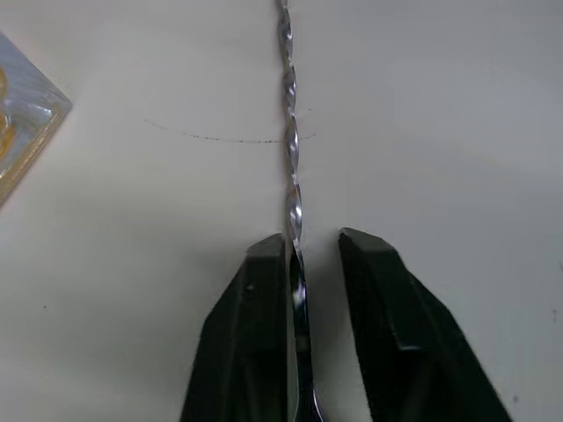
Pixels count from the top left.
**Guess how far the spot at x=442, y=271 is from the lens. Use cm. Round it. Write numbers in words.**
Ten centimetres.

**Guess how far the spot at x=141, y=237 is from the lens. Use cm. Round it. Write numbers in words.**
Ten centimetres.

**Guess how far the spot at x=229, y=83 is from the lens. Use cm. Round it. Write numbers in words.**
Eleven centimetres.

**Guess how far the spot at x=135, y=211 is from the lens. Use cm. Round it. Write numbers in words.**
Ten centimetres.

